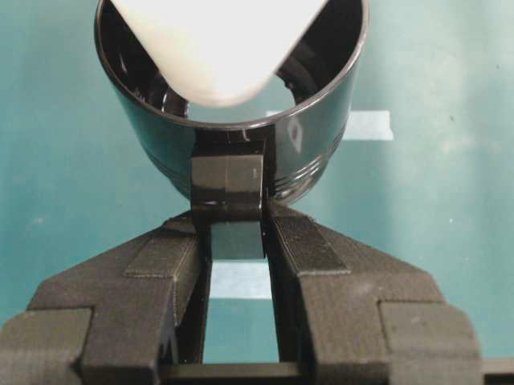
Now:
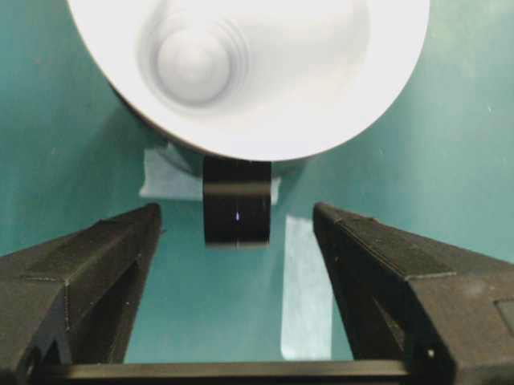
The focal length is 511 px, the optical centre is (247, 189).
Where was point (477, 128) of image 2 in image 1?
[443, 235]
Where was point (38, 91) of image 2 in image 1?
[119, 223]
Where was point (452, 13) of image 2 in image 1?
[416, 152]
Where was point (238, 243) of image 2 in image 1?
moved
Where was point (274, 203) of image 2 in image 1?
hidden
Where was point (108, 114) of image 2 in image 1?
hidden
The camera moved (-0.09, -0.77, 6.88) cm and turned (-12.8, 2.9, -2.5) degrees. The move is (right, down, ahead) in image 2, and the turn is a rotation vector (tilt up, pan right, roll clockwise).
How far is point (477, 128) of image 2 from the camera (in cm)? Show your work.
In image 1: (443, 235)
Lens distortion: small
With the camera's turn undone = (443, 235) rotated by (12.8, -2.9, 2.5) degrees = (415, 128)
Parallax in x = 415 − 477 = -62 px
Pixels from centre = 415 − 247 = 168 px
Depth = (focal length × move right − pixels from centre × move ahead) ÷ parallax = (511 × (-0.09) − 168 × 6.88) ÷ (-62) = (-45.99 − 1155.84) ÷ (-62) = -1201.83 ÷ (-62) = 19.4 cm
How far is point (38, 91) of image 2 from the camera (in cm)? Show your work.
In image 1: (119, 223)
Lens distortion: small
With the camera's turn undone = (119, 223) rotated by (12.8, -2.9, 2.5) degrees = (91, 101)
Parallax in x = 91 − 38 = 53 px
Pixels from centre = 91 − 247 = -156 px
Depth = (focal length × move right − pixels from centre × move ahead) ÷ parallax = (511 × (-0.09) − (-156) × 6.88) ÷ 53 = (-45.99 − (-1073.28)) ÷ 53 = 1027.29 ÷ 53 = 19.4 cm
